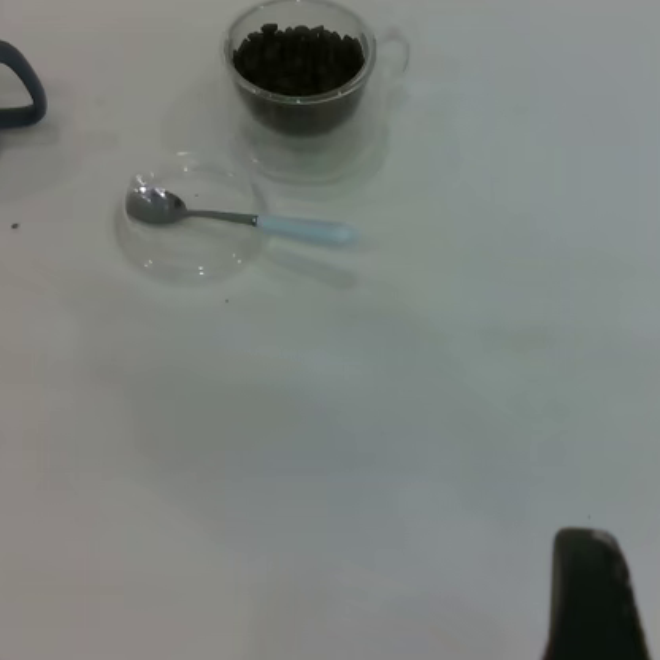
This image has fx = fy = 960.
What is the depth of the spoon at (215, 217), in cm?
55.6
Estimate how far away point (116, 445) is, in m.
0.49
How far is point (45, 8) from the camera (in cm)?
65.7
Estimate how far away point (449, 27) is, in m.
0.67
